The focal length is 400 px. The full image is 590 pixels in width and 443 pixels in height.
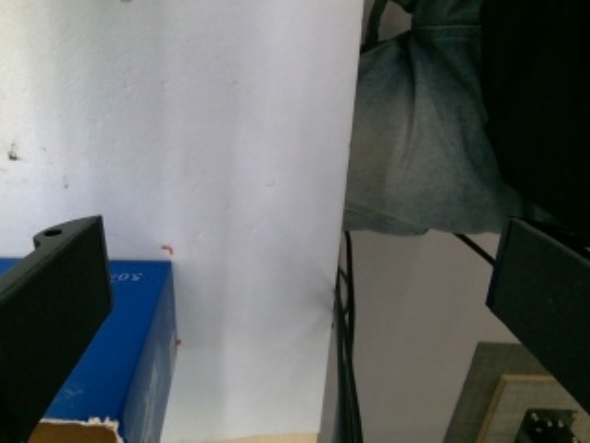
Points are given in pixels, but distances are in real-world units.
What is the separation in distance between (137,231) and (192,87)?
4.89 inches

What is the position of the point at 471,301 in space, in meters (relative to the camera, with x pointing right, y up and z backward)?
(0.496, -0.228, -1.173)

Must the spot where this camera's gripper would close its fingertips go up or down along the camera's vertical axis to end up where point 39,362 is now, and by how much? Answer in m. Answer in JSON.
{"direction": "down", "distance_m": 0.018}

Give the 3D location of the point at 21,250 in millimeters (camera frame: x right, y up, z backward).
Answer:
(-227, -24, -313)

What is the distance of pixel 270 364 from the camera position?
388 mm

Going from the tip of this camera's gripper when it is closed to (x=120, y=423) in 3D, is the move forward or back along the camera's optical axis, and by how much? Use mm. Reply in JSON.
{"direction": "forward", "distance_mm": 75}

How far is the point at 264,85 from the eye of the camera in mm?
292

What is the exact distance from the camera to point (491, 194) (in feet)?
1.324

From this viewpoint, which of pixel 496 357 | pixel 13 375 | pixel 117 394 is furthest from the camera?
pixel 496 357

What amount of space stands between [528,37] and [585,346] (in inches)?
13.23

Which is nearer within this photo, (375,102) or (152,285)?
(152,285)

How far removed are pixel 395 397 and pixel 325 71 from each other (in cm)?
122.0

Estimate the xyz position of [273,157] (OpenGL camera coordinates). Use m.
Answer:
(-0.017, 0.050, -0.313)

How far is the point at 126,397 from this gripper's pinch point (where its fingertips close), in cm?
14.9

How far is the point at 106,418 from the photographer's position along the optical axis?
18.6 cm

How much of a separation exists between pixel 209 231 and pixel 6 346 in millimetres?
271

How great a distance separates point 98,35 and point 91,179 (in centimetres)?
10.5

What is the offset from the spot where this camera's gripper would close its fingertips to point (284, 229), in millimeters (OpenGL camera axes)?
(-10, 1, -223)

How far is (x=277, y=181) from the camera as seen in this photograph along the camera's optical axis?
320 millimetres

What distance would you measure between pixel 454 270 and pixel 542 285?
3.643 feet

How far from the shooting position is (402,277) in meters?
1.110

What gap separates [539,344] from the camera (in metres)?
0.089

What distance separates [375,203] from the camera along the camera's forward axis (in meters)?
0.411

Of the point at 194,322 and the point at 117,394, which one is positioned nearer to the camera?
the point at 117,394

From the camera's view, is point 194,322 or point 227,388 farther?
point 227,388

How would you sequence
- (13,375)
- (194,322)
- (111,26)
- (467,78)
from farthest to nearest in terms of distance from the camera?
1. (467,78)
2. (194,322)
3. (111,26)
4. (13,375)

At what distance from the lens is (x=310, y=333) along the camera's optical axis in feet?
1.247
